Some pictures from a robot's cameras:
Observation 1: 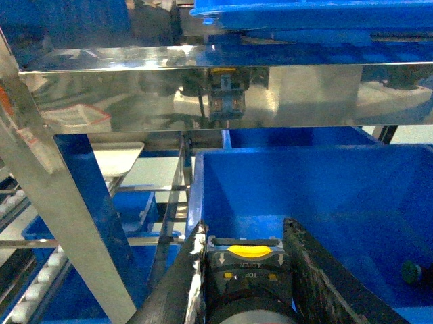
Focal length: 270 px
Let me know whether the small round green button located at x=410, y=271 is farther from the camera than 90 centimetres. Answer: no
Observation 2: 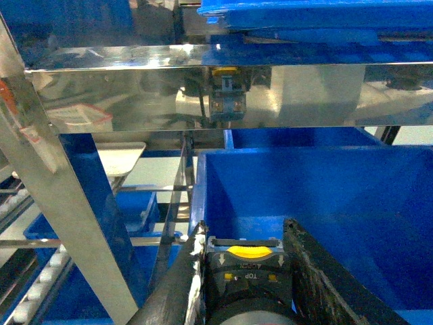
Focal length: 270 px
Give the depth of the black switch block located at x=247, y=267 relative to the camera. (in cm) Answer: Close to 8.2 centimetres.
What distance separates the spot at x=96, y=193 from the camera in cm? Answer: Close to 20.5 centimetres.
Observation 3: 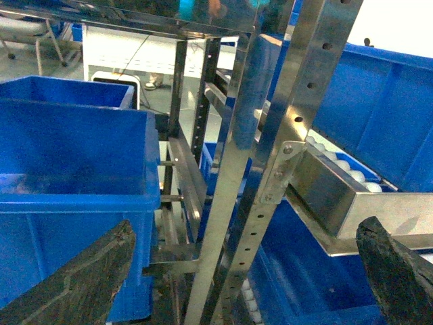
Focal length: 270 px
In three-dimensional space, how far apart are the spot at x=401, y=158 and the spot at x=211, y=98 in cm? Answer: My estimate is 61.3 centimetres.
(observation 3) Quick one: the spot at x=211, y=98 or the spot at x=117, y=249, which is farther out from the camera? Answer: Farther: the spot at x=211, y=98
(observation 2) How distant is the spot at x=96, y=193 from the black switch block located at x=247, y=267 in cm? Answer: Approximately 16.0 centimetres.
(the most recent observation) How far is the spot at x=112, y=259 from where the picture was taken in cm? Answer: Its depth is about 8.3 centimetres.
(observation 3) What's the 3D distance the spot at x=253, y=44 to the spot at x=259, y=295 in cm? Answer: About 65.3 centimetres apart.
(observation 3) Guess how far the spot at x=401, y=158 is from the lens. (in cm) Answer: Close to 36.4 centimetres.
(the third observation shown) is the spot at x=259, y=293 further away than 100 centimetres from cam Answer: no
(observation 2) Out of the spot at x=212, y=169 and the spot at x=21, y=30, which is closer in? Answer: The spot at x=21, y=30, by the look of it.
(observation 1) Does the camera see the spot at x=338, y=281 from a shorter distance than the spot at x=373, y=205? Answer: yes
